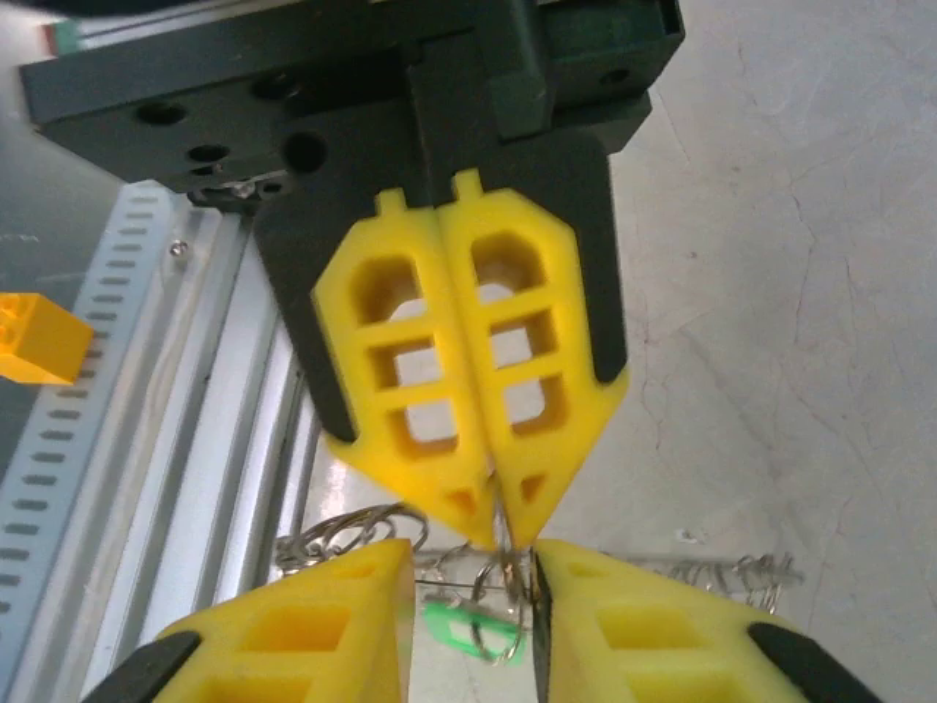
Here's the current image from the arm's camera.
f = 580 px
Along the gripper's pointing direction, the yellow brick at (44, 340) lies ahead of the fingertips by 174 mm.
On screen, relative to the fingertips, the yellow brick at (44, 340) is higher.
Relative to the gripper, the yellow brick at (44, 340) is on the left.
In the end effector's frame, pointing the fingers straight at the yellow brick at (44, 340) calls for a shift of 199 mm left and 40 mm down.
